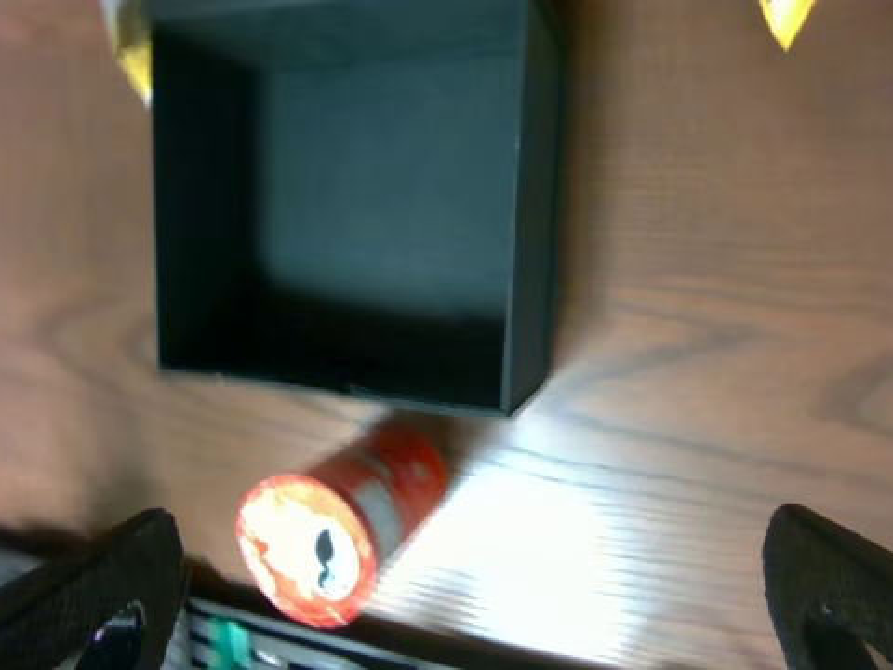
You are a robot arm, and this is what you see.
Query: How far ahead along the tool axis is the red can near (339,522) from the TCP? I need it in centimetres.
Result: 14.0 centimetres.
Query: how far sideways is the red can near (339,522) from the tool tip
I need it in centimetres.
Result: 5.7 centimetres to the left.
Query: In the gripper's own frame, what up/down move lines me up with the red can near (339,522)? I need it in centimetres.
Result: 12.0 centimetres down.
